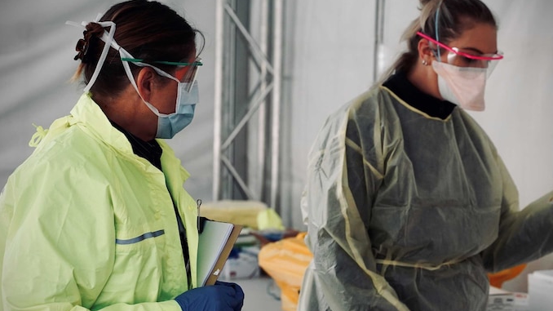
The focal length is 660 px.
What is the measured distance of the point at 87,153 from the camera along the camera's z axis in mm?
1016

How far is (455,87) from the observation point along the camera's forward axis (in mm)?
1460

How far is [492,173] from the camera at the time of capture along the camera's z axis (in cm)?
154

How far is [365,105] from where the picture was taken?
144cm

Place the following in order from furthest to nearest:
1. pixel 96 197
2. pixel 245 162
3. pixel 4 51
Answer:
pixel 245 162
pixel 4 51
pixel 96 197

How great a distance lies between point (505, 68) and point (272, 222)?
1797mm

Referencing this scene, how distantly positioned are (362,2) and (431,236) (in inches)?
67.3

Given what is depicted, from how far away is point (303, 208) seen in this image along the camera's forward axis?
156 cm

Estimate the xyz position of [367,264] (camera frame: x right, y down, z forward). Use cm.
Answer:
(19, 22, 134)

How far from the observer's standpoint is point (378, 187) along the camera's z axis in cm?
140

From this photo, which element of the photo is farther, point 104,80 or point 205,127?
point 205,127

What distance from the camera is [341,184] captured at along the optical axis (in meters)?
1.34

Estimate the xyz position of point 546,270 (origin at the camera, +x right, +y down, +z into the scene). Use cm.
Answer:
(72, 30, 173)

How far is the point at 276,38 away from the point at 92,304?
3.15m

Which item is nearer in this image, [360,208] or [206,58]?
[360,208]

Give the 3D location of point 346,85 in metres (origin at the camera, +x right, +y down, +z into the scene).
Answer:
(0.32, -0.32, 3.04)

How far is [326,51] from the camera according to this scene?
329 centimetres

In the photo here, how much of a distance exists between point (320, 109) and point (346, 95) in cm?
38

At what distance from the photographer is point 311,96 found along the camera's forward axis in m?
3.55

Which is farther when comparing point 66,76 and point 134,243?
point 66,76

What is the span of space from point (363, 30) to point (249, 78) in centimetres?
160

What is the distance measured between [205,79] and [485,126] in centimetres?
230

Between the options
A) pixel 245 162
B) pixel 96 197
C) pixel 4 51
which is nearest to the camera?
pixel 96 197
